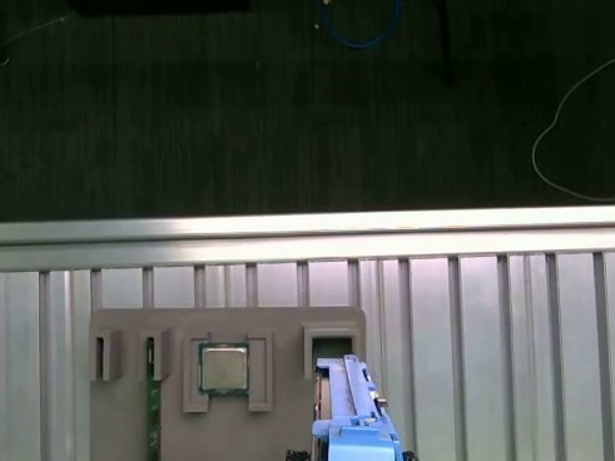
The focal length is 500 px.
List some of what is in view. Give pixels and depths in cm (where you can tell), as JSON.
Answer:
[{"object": "stand", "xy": [228, 452], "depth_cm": 36.2}, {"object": "disk", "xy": [353, 422]}, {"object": "processor chip", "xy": [224, 370], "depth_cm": 35.8}]

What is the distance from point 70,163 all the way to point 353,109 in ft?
2.290

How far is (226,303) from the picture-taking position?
381 mm

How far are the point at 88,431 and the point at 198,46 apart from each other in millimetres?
1071

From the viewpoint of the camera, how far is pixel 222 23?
4.126 ft

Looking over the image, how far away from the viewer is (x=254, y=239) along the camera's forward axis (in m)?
0.388

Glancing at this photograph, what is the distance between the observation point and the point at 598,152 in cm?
123.8

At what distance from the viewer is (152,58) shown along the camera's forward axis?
4.089 ft

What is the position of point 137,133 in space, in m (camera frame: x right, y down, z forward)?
(-0.411, -0.233, 1.226)

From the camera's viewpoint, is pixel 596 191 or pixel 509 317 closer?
pixel 509 317

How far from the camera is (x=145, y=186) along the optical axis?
3.976ft

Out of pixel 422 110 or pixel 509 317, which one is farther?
pixel 422 110

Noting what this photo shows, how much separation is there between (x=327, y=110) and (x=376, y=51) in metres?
0.197

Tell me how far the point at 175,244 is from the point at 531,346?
0.952 feet

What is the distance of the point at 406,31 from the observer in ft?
4.146

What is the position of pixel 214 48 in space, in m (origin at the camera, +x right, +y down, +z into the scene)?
(-0.227, -0.447, 1.251)

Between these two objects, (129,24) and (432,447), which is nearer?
(432,447)

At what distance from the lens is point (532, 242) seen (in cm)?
38.8
